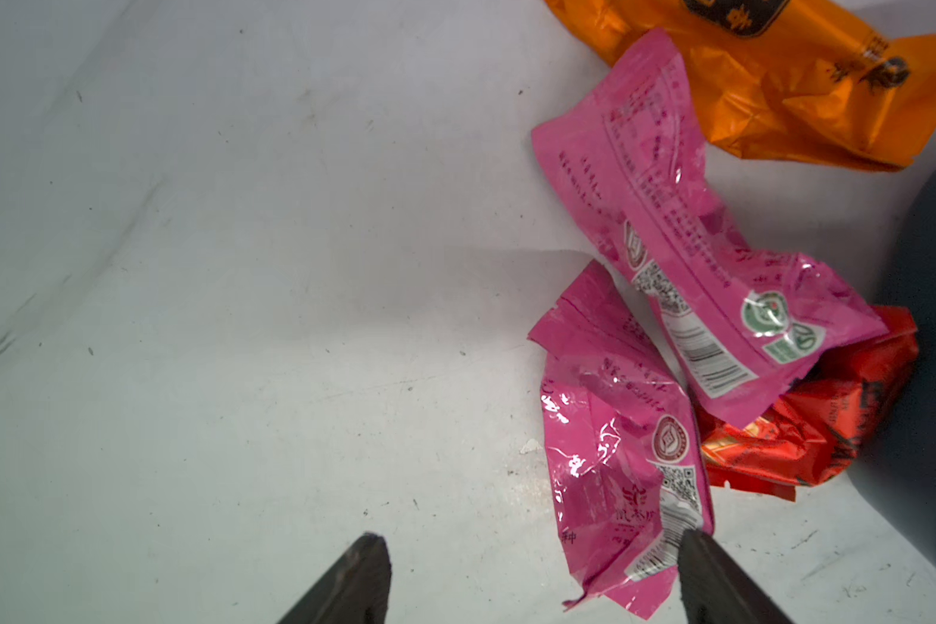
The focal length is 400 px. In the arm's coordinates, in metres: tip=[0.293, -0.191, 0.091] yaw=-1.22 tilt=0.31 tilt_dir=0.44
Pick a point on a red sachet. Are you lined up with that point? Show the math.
Red sachet: pixel (796, 439)
Spot straight below the gripper: (516, 417)
Offset right in the image ≈ 0.092 m
Offset up in the image ≈ 0.007 m, after correcting for the viewing angle (in raw pixels, the point is below the landing spot)
Image right, in the arm's axes = (cos(yaw), sin(yaw)) = (cos(-1.22), sin(-1.22)) = (0.344, -0.939)
Image up, in the arm's axes = (-sin(yaw), cos(yaw)) = (0.939, 0.344)
Move = offset right × image right + offset up × image up = 0.092 × (0.344, -0.939) + 0.007 × (0.939, 0.344) = (0.038, -0.084) m
Target = tip + move = (0.293, -0.191) + (0.038, -0.084) = (0.331, -0.275) m
Distance to move = √(0.038² + (-0.084)²) = 0.092 m
Lined up (within 0.02 m)? 0.092 ≥ 0.02, so no
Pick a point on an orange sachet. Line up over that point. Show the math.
Orange sachet: pixel (765, 68)
Spot straight below the gripper: (516, 417)
Offset right in the image ≈ 0.075 m
Offset up in the image ≈ 0.114 m
Image right, in the arm's axes = (cos(yaw), sin(yaw)) = (cos(-1.22), sin(-1.22)) = (0.344, -0.939)
Image up, in the arm's axes = (-sin(yaw), cos(yaw)) = (0.939, 0.344)
Move = offset right × image right + offset up × image up = 0.075 × (0.344, -0.939) + 0.114 × (0.939, 0.344) = (0.133, -0.031) m
Target = tip + move = (0.293, -0.191) + (0.133, -0.031) = (0.426, -0.222) m
Distance to move = √(0.133² + (-0.031)²) = 0.137 m
Lined up to begin with (within 0.02 m)? 0.137 ≥ 0.02, so no
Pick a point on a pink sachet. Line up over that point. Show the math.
Pink sachet: pixel (692, 254)
Spot straight below the gripper: (516, 417)
Offset right in the image ≈ 0.049 m
Offset up in the image ≈ 0.063 m
Image right, in the arm's axes = (cos(yaw), sin(yaw)) = (cos(-1.22), sin(-1.22)) = (0.344, -0.939)
Image up, in the arm's axes = (-sin(yaw), cos(yaw)) = (0.939, 0.344)
Move = offset right × image right + offset up × image up = 0.049 × (0.344, -0.939) + 0.063 × (0.939, 0.344) = (0.076, -0.024) m
Target = tip + move = (0.293, -0.191) + (0.076, -0.024) = (0.369, -0.215) m
Distance to move = √(0.076² + (-0.024)²) = 0.080 m
Lined up to begin with (within 0.02 m)? 0.080 ≥ 0.02, so no
